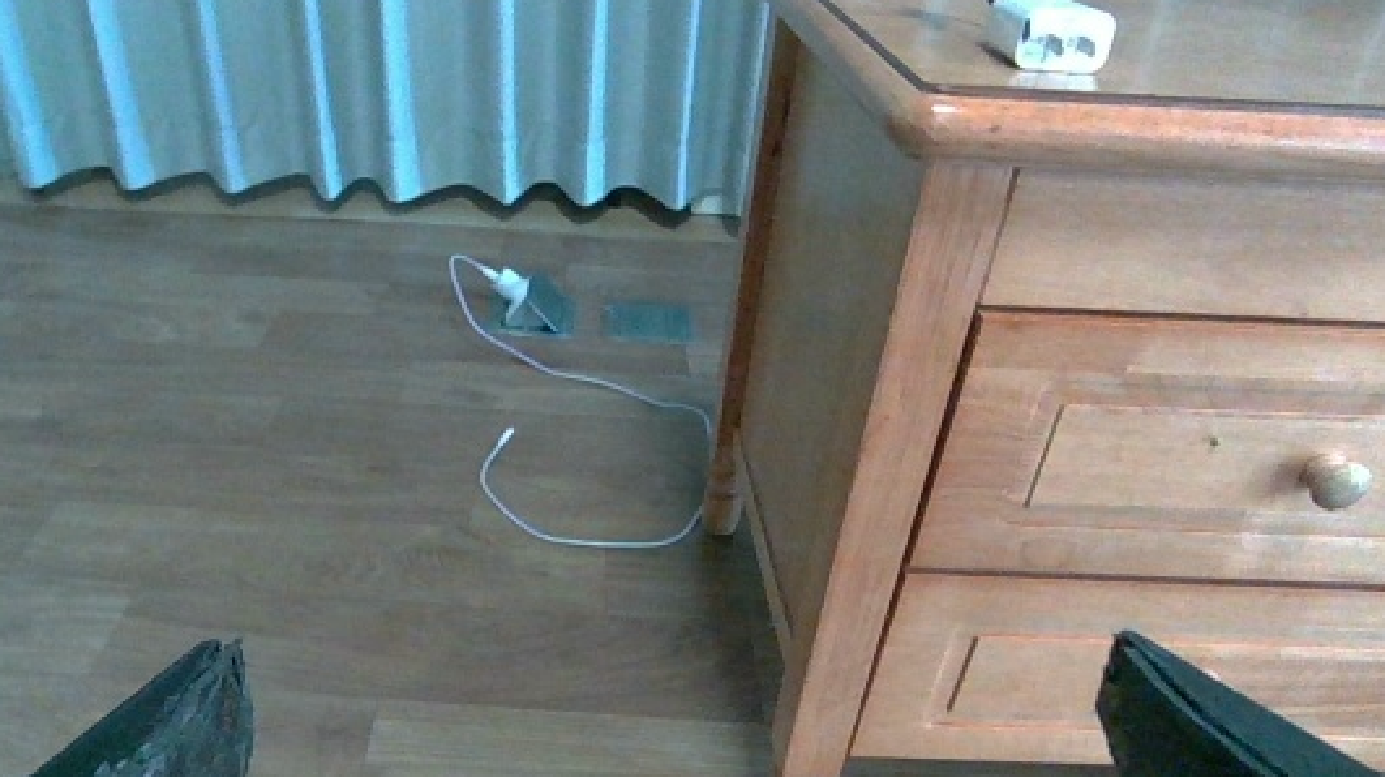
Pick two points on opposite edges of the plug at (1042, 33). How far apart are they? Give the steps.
Actual size ≈ 5.5 cm
Edge pixels: (986, 27), (1113, 41)
Size in the image = √((1113 - 986)² + (41 - 27)²) = 128 px
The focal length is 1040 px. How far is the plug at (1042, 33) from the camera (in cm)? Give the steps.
Distance = focal length × actual size / size in the image = 1040 × 5.5 / 128 = 44.7 cm
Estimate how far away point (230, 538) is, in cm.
98.8
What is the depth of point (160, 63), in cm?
156.1
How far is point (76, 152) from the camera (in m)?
1.648
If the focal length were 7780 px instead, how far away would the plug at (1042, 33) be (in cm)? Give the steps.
Distance = focal length × actual size / size in the image = 7780 × 5.5 / 128 = 334.3 cm
